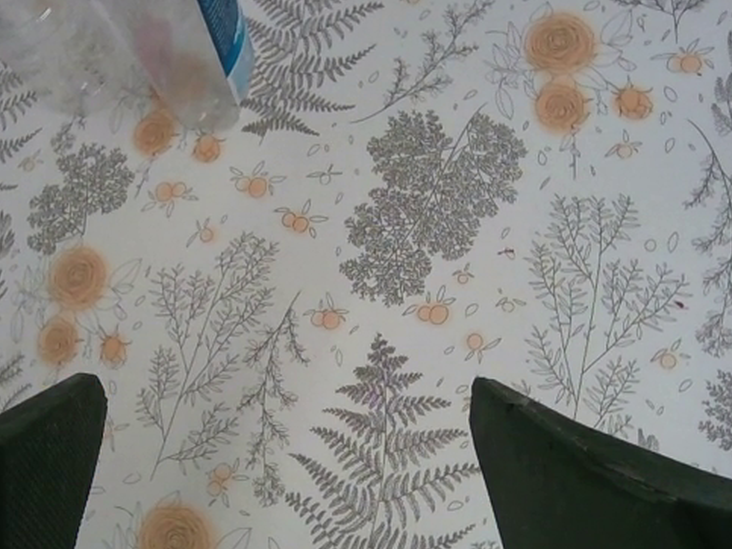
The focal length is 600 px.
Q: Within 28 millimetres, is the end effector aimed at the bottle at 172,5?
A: No
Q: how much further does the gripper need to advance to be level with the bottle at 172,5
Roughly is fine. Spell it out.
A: Two hundred twenty-three millimetres
